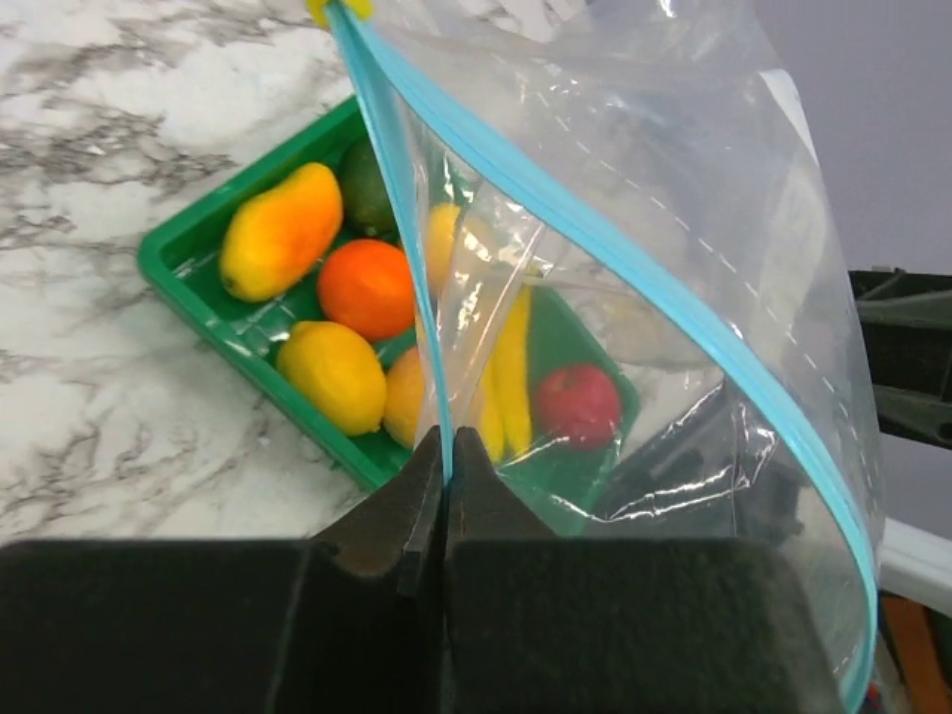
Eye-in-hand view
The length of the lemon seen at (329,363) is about 0.085 m.
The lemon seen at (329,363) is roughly 0.057 m across.
